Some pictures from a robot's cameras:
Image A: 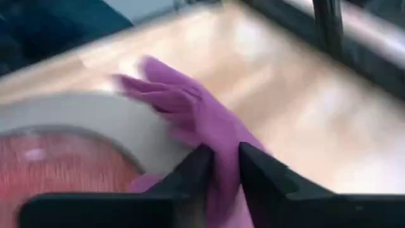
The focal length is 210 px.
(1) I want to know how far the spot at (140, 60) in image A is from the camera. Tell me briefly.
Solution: Estimated at 29.0 centimeters.
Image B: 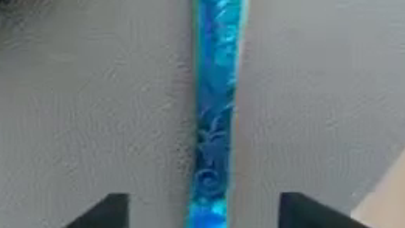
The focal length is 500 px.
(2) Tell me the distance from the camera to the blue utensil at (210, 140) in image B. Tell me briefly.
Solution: About 13.6 centimeters from the camera.
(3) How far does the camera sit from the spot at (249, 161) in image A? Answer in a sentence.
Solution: The spot at (249, 161) in image A sits about 8.6 centimeters away.
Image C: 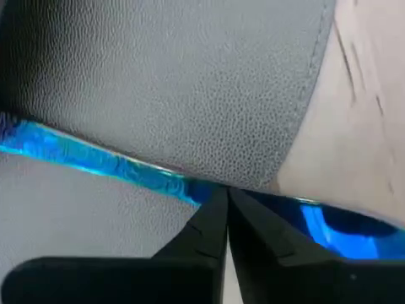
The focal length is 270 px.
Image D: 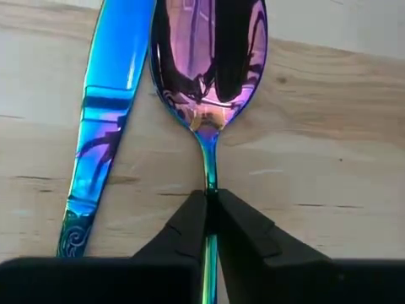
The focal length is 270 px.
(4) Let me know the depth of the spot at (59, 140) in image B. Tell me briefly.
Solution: Close to 13.1 centimeters.
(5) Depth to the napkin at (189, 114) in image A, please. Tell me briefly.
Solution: Around 11.7 centimeters.
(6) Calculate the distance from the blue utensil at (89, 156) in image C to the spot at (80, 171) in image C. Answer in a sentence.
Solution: My estimate is 0.7 centimeters.
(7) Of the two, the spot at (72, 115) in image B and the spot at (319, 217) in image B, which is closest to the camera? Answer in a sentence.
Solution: The spot at (319, 217) in image B is closer.
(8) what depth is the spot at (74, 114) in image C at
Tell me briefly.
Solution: Somewhere near 10.1 centimeters.
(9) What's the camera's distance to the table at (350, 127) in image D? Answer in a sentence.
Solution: The table at (350, 127) in image D sits about 12.1 centimeters away.
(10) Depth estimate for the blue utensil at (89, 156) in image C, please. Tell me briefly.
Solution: 10.4 centimeters from the camera.
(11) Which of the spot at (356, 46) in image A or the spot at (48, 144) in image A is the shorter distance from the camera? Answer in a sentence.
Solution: The nearer one is the spot at (48, 144) in image A.
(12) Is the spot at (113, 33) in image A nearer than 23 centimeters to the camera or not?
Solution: No
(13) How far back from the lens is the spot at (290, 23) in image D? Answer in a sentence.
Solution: The camera is 11.4 centimeters from the spot at (290, 23) in image D.
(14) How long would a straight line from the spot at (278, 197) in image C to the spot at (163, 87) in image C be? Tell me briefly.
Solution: Somewhere around 5.8 centimeters.
